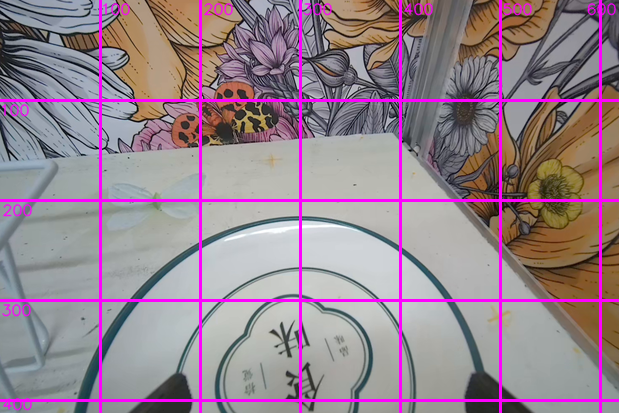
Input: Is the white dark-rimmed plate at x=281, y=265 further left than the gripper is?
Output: yes
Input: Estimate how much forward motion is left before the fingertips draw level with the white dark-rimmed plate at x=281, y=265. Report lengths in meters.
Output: 0.115 meters
